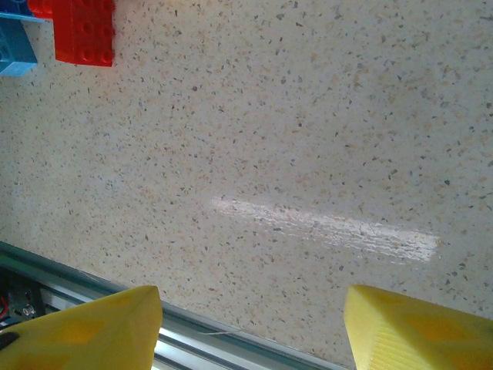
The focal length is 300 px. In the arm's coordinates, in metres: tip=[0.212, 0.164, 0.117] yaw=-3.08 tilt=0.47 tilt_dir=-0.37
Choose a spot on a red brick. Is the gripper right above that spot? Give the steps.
Red brick: at (85, 30)
Spot straight below the gripper: (324, 200)
Offset right in the image ≈ -0.156 m
Offset up in the image ≈ 0.108 m
Image right, in the arm's axes = (cos(yaw), sin(yaw)) = (cos(-3.08), sin(-3.08)) = (-0.998, -0.062)
Image up, in the arm's axes = (-sin(yaw), cos(yaw)) = (0.062, -0.998)
Move = offset right × image right + offset up × image up = -0.156 × (-0.998, -0.062) + 0.108 × (0.062, -0.998) = (0.162, -0.098) m
New position = tip + move = (0.212, 0.164) + (0.162, -0.098) = (0.374, 0.066) m
Distance to move = √(0.162² + (-0.098)²) = 0.189 m
Lined up (within 0.02 m)? 0.189 ≥ 0.02, so no
